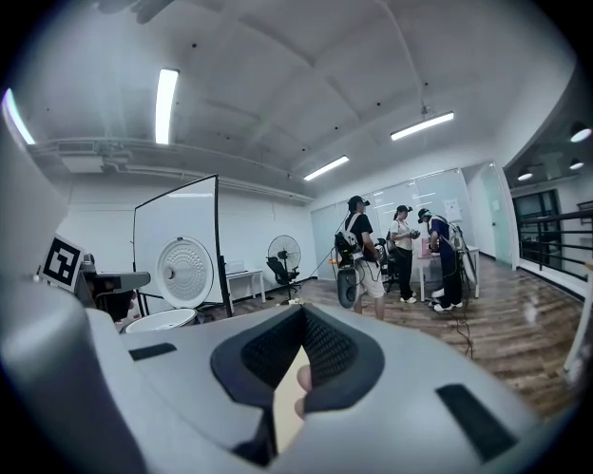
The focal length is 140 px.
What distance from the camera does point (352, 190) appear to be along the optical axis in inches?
145.96

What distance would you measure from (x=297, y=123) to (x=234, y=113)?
130.7 centimetres

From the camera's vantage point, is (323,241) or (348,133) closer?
(348,133)

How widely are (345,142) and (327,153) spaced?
545mm

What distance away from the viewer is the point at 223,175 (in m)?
2.955

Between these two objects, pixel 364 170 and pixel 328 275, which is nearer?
pixel 364 170

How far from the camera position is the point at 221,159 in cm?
292.7

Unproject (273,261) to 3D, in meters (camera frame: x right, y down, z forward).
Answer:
(-0.551, 0.583, 3.333)

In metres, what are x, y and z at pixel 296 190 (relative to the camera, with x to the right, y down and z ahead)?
(0.008, -1.470, 4.381)

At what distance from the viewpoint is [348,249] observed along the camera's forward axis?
1341 millimetres

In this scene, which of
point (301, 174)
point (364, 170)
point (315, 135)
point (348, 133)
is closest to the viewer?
point (348, 133)

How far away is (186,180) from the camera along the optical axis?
8.329 ft

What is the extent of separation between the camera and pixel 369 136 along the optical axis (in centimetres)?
270.4

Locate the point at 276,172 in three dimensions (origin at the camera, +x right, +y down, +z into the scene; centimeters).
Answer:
(-60.6, -187.4, 393.0)

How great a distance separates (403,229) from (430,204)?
1.300 m

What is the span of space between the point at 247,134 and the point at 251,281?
3.391m

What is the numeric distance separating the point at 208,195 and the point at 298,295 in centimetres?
292.9

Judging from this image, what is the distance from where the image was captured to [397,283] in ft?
9.062

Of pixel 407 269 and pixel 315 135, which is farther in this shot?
pixel 315 135

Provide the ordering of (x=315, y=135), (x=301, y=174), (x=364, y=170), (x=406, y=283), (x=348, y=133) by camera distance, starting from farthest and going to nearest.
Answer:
1. (x=301, y=174)
2. (x=364, y=170)
3. (x=315, y=135)
4. (x=348, y=133)
5. (x=406, y=283)

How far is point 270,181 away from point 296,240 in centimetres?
191.5

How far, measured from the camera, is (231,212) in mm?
3260

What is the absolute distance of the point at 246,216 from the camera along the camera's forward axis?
11.539ft
